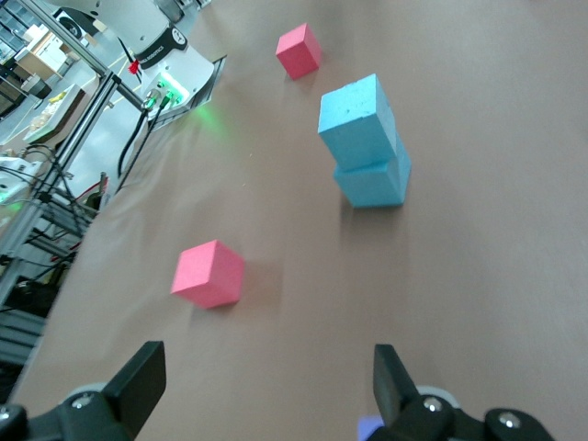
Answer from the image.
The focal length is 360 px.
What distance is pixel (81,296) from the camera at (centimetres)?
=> 66.0 centimetres
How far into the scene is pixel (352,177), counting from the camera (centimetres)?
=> 37.7 centimetres
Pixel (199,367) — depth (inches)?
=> 16.6 inches
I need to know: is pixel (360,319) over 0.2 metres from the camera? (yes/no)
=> yes
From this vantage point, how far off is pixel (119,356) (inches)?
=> 20.1 inches
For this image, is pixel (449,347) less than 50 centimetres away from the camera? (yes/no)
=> yes
